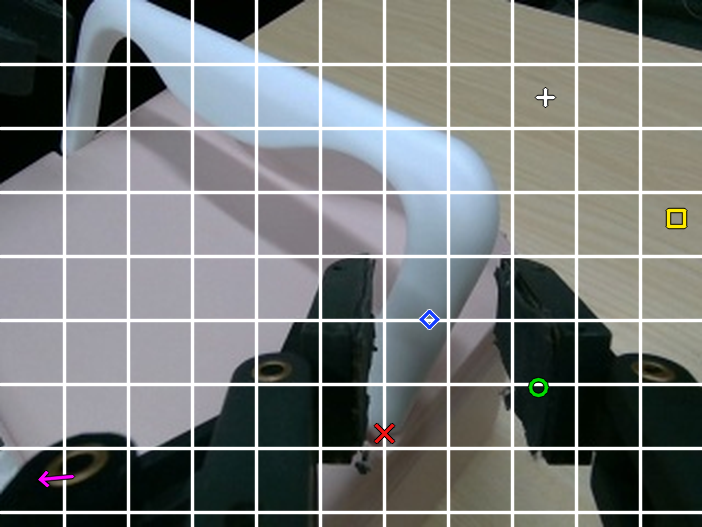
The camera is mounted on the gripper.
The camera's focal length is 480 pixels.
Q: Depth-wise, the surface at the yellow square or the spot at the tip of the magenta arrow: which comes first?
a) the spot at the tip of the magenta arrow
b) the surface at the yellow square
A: a) the spot at the tip of the magenta arrow
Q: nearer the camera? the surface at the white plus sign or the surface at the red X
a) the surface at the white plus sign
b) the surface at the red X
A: b) the surface at the red X
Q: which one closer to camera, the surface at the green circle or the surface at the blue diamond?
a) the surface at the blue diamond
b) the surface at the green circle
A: b) the surface at the green circle
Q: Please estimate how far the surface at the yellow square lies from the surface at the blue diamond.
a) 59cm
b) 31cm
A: b) 31cm
